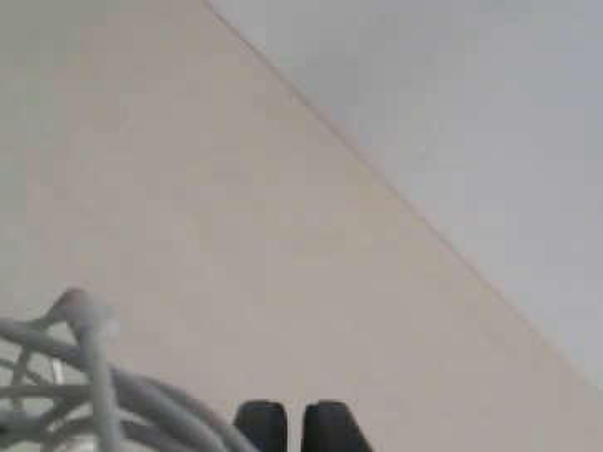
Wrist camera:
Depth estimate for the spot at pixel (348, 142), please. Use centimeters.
60 cm
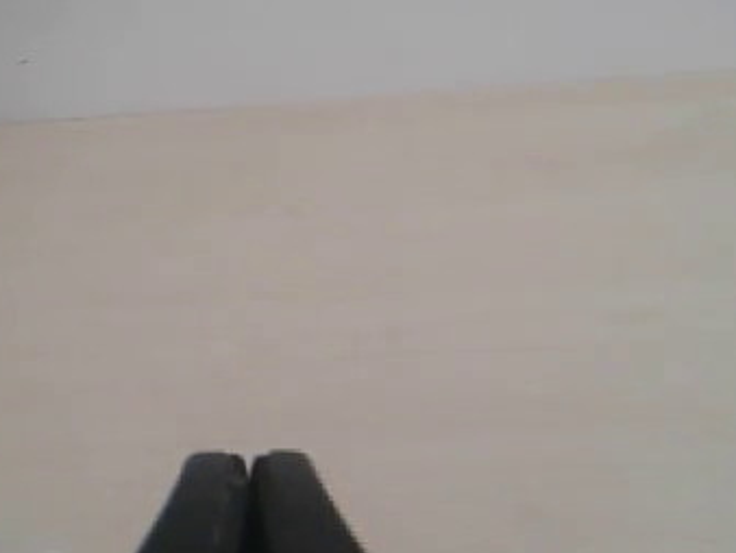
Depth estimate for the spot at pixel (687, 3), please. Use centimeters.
70 cm
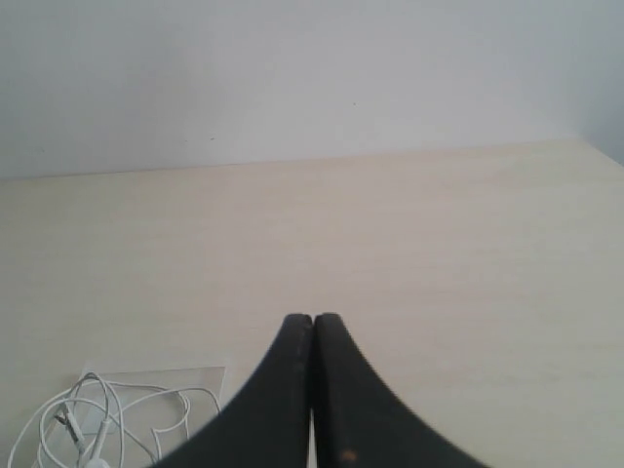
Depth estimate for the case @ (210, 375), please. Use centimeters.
36 cm
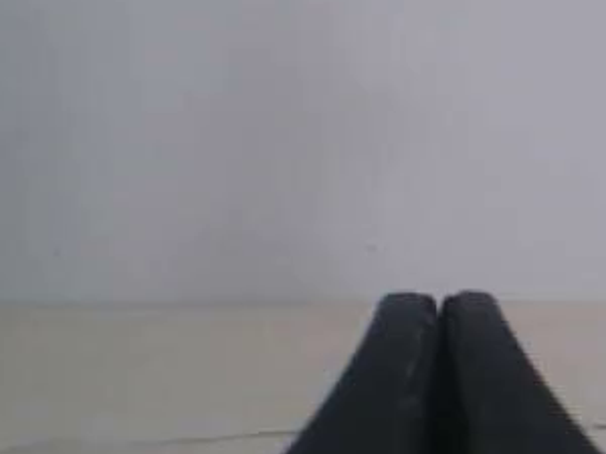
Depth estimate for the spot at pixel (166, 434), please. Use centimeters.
63 cm
